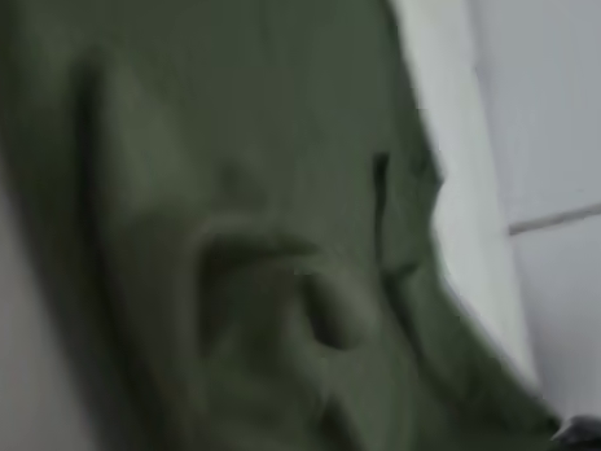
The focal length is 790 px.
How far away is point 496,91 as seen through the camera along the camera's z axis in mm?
1025

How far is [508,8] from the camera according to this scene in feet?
3.387

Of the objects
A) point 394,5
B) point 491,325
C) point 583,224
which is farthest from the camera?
point 583,224

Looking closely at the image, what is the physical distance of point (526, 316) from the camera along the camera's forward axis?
0.967m

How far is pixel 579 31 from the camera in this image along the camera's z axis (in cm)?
98.6

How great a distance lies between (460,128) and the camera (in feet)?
2.743

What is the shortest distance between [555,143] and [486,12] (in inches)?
7.80

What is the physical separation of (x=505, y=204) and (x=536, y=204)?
0.121 ft

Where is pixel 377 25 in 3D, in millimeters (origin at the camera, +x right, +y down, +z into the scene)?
(56, -146, 586)

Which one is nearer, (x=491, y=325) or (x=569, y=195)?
(x=491, y=325)

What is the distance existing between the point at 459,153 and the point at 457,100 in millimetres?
78

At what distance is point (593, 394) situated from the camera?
937 millimetres

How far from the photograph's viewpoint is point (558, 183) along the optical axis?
977 mm

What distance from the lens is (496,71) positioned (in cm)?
102.9

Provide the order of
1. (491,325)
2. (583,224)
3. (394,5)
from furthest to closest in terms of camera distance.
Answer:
(583,224) > (491,325) > (394,5)

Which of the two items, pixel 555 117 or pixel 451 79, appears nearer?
pixel 451 79

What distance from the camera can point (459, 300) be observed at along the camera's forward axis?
675mm

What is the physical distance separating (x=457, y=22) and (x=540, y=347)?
40.0cm

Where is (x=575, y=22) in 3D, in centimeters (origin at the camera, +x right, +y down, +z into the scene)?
(33.5, -24.7, 99.0)

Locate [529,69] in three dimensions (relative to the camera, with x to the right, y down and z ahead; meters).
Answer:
(0.286, -0.195, 1.010)

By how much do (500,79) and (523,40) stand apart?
5.4 centimetres

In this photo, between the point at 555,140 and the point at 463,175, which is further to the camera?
the point at 555,140

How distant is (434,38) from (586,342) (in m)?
0.413
